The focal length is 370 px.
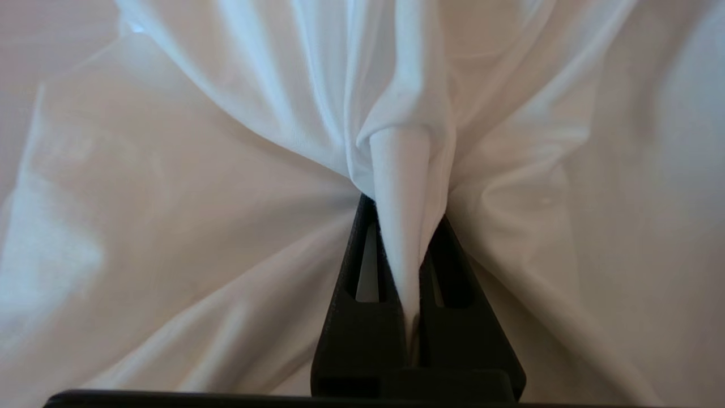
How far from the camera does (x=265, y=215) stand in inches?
5.59
